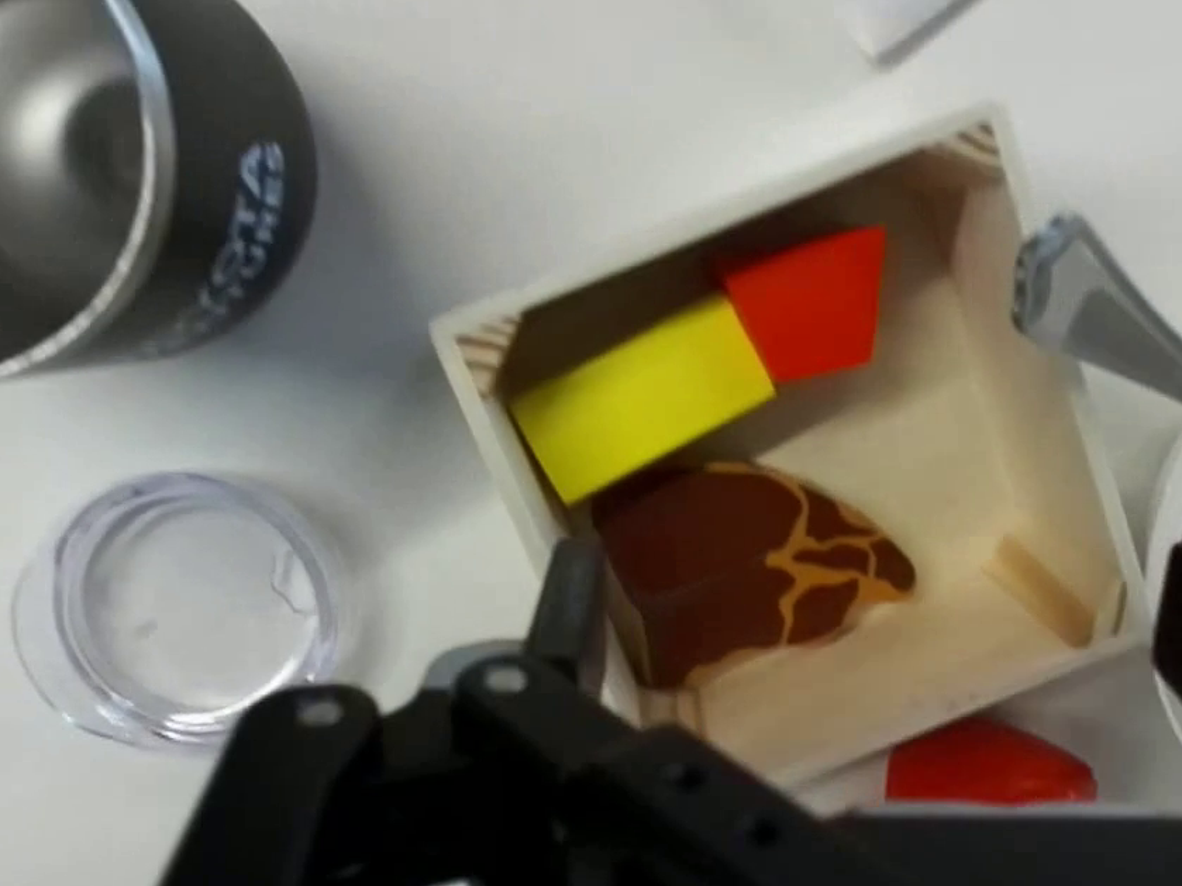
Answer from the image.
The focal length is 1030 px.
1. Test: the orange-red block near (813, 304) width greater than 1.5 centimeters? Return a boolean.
True
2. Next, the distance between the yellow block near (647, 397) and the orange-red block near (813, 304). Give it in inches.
It comes to 1.8 inches.
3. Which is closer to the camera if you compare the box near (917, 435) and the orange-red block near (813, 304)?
the orange-red block
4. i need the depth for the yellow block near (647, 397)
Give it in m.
0.252 meters.
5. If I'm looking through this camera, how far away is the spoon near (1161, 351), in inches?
8.8 inches or so.
